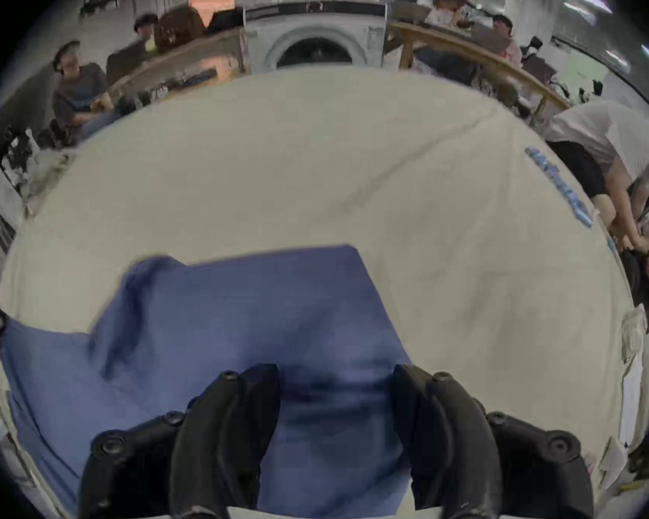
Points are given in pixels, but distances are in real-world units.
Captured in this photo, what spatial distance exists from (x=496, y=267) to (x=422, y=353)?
0.097 m

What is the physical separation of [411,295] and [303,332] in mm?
70

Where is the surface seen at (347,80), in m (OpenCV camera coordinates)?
(0.042, -0.372, 0.353)

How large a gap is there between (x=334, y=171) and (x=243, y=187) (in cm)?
8.2

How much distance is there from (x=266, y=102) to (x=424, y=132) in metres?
0.249

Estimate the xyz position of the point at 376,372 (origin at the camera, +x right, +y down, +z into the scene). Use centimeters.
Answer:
(2.7, 6.0, 10.4)

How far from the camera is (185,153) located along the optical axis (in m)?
0.225

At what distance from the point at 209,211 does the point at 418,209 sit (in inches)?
6.81

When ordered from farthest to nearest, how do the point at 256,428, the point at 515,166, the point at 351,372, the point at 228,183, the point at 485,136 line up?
the point at 485,136, the point at 515,166, the point at 228,183, the point at 351,372, the point at 256,428

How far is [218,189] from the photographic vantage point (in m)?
0.182

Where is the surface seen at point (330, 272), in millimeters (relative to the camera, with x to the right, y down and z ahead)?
(4, 8, 130)

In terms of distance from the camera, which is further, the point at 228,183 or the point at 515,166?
the point at 515,166

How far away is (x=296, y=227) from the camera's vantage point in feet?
0.513

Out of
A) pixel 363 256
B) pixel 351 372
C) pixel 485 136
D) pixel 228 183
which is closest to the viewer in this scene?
pixel 351 372

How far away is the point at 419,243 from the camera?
14.8cm

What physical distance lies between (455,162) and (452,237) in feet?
0.370

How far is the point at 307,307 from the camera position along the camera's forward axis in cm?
11.9

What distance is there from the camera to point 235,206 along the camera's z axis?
170mm

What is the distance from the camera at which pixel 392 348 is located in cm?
11.0

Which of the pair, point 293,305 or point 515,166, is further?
point 515,166

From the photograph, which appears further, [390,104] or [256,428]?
[390,104]

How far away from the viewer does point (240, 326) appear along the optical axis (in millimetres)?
116

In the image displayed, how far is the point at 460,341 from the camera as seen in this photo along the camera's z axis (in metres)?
0.113
